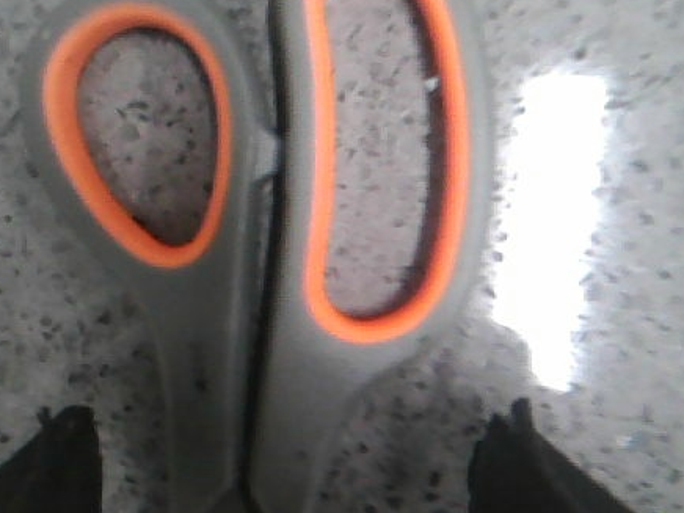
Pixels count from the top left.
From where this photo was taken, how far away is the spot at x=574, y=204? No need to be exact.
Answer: From the lens, the spot at x=574, y=204 is about 14 cm away.
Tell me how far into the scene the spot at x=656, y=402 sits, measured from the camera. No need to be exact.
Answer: The depth of the spot at x=656, y=402 is 14 cm.
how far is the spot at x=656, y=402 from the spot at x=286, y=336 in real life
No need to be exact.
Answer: The Euclidean distance from the spot at x=286, y=336 to the spot at x=656, y=402 measures 7 cm.
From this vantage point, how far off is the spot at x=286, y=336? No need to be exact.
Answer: The distance from the camera to the spot at x=286, y=336 is 13 cm.
